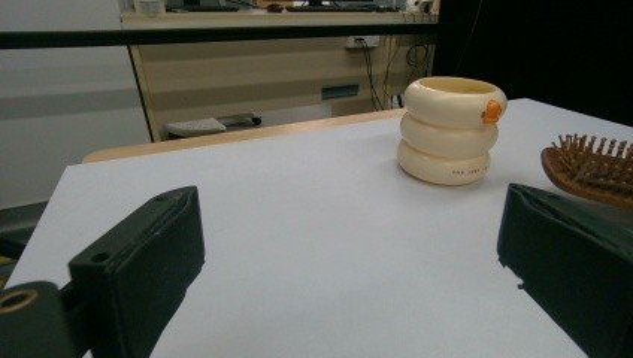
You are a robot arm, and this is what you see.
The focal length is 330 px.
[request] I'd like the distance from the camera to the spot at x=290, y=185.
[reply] 353mm
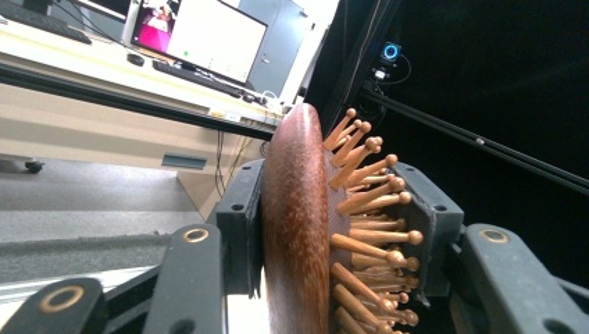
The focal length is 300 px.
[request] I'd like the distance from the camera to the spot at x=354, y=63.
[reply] 1311mm
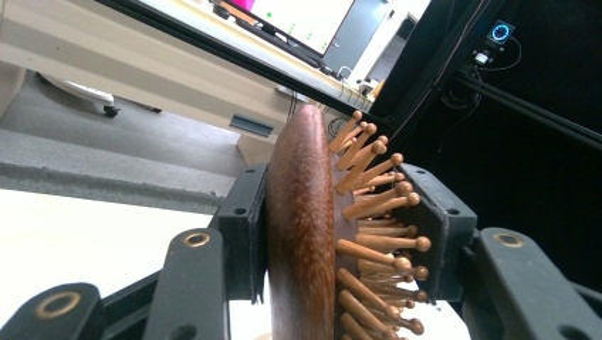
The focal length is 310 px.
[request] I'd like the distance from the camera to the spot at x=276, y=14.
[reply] 1492mm
